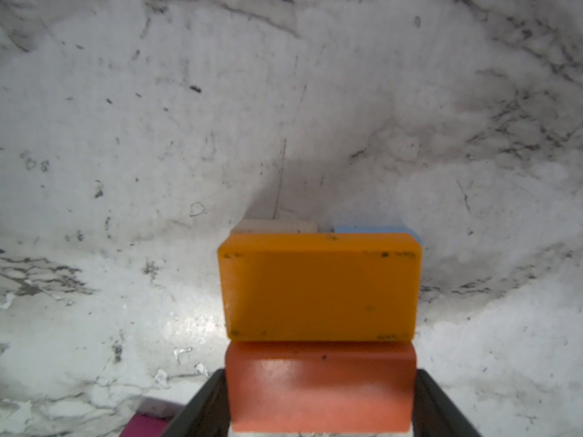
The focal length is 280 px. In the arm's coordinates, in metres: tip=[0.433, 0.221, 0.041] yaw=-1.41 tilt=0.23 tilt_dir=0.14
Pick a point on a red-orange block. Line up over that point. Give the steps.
Red-orange block: pixel (320, 397)
Spot straight below the gripper: (320, 387)
Offset right in the picture ≈ 0.000 m
Offset up in the picture ≈ 0.001 m
Picture right, in the arm's axes = (cos(yaw), sin(yaw)) = (cos(-1.41), sin(-1.41)) = (0.160, -0.987)
Picture up, in the arm's axes = (-sin(yaw), cos(yaw)) = (0.987, 0.160)
Move = offset right × picture right + offset up × picture up = 0.000 × (0.160, -0.987) + 0.001 × (0.987, 0.160) = (0.001, 0.000) m
New position = tip + move = (0.433, 0.221) + (0.001, 0.000) = (0.434, 0.221) m
Distance to move = √(0.001² + 0.000²) = 0.001 m
Lined up before moving (within 0.02 m)? 0.001 < 0.02, so yes
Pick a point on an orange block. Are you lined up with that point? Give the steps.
Orange block: pixel (320, 285)
Spot straight below the gripper: (320, 387)
Offset right in the picture ≈ 0.001 m
Offset up in the picture ≈ 0.036 m
Picture right, in the arm's axes = (cos(yaw), sin(yaw)) = (cos(-1.41), sin(-1.41)) = (0.160, -0.987)
Picture up, in the arm's axes = (-sin(yaw), cos(yaw)) = (0.987, 0.160)
Move = offset right × picture right + offset up × picture up = 0.001 × (0.160, -0.987) + 0.036 × (0.987, 0.160) = (0.036, 0.005) m
New position = tip + move = (0.433, 0.221) + (0.036, 0.005) = (0.469, 0.226) m
Distance to move = √(0.036² + 0.005²) = 0.036 m
Lined up (within 0.02 m)? 0.036 ≥ 0.02, so no
